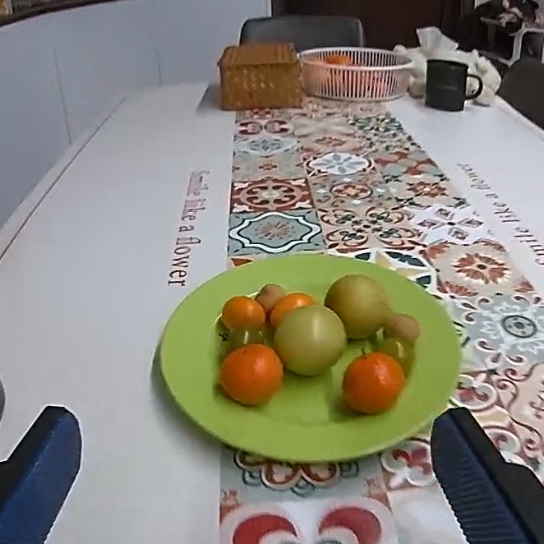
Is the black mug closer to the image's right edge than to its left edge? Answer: yes
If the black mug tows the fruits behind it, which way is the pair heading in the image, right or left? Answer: right
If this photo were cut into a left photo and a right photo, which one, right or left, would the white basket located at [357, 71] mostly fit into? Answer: right
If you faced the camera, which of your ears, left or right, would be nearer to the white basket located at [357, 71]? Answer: left
